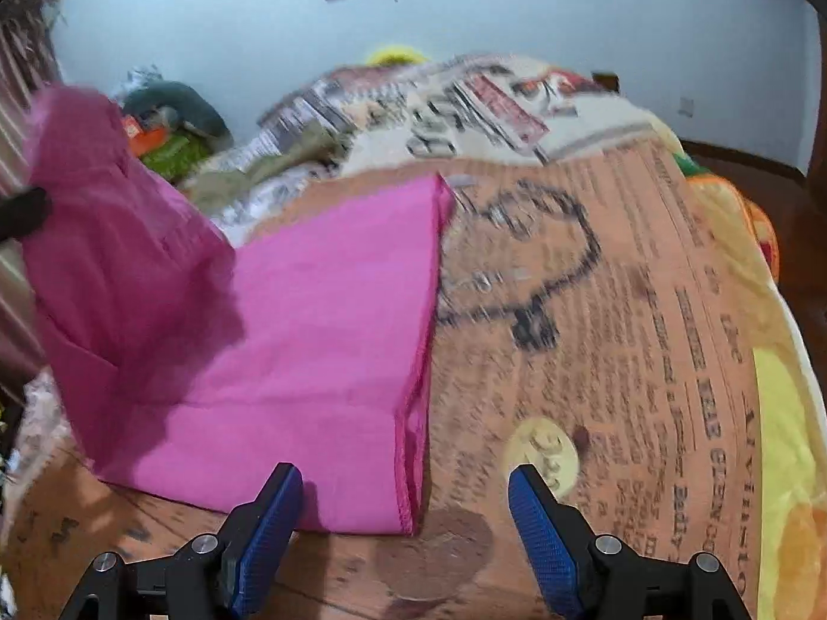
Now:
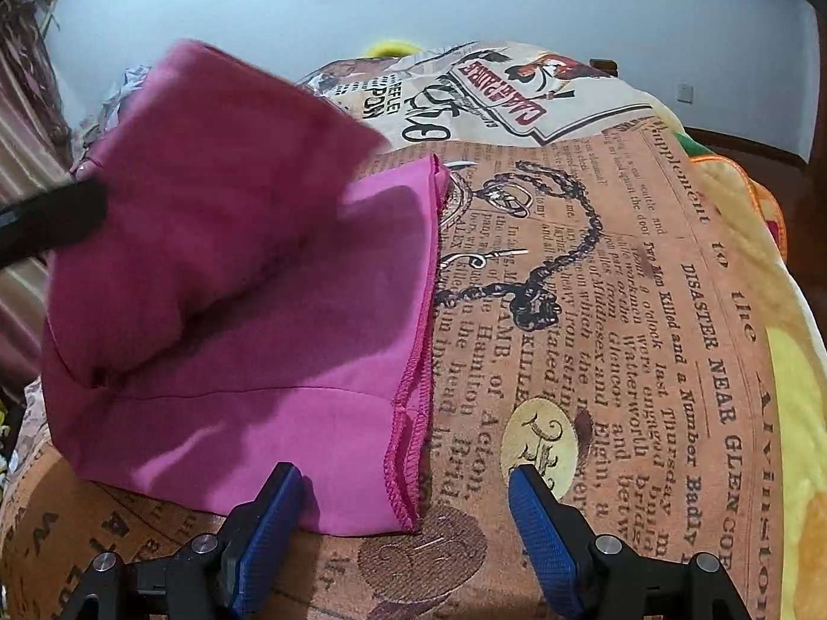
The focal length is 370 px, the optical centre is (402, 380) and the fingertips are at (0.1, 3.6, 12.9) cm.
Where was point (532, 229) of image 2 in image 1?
[533, 251]
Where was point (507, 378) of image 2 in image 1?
[509, 398]
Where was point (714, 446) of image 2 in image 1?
[700, 459]
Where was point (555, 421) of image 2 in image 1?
[553, 436]
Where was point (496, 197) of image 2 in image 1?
[500, 218]
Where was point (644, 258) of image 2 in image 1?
[640, 282]
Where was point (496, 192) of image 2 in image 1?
[500, 213]
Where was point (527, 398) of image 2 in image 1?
[527, 417]
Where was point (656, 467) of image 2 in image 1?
[649, 474]
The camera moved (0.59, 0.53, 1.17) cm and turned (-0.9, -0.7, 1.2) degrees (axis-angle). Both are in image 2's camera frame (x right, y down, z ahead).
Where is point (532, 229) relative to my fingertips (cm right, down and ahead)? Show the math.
In image 1: (533, 251)
Lens distortion: too large to triangulate
Depth by eye ≈ 21.2 cm
Right of the camera ≈ 8.3 cm
Down from the camera ≈ -9.7 cm
From the fingertips = (right, down, depth) − fingertips = (8.3, -9.7, 21.2) − (0.1, 3.6, 12.9) = (8.2, -13.3, 8.3) cm
Between the fingers? no
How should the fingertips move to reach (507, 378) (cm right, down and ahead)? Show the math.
In image 1: (509, 398)
Lens distortion: small
Without the rotation = (509, 398) rotated by (0.9, 0.7, -1.2) degrees = (514, 390)
Parallax in y = 390 − 378 = 12 px
Pixels from centre = 390 − 380 = 10 px
Depth = (focal length × move down − pixels from centre × move ahead) / parallax = (370 × 0.53 − 10 × 1.17) / 12 = (196.1 − 11.7) / 12 = 184.4 / 12 = 15.4 cm
Right of the camera ≈ 4.5 cm
Down from the camera ≈ -0.1 cm
From the fingertips = (right, down, depth) − fingertips = (4.5, -0.1, 15.4) − (0.1, 3.6, 12.9) = (4.4, -3.7, 2.5) cm
Between the fingers? no
